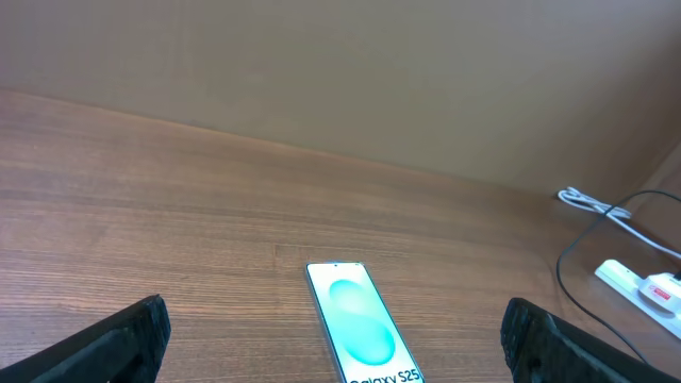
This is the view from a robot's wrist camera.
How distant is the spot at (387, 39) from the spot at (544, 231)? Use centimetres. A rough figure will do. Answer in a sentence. That's roughly 45 centimeters.
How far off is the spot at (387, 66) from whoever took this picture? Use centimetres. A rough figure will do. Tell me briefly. Approximately 59 centimeters.
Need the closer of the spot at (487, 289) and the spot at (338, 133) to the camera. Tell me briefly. The spot at (487, 289), by the look of it.
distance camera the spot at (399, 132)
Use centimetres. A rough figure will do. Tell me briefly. Maybe 66 centimeters.
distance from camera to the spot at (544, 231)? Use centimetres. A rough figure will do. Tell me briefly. Roughly 64 centimeters from the viewpoint.
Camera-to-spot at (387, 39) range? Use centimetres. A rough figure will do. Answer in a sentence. The camera is 56 centimeters from the spot at (387, 39).
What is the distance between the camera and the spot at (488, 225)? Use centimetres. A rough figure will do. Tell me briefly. About 59 centimeters.
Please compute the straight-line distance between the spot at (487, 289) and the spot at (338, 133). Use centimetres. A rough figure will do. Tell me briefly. approx 36 centimeters
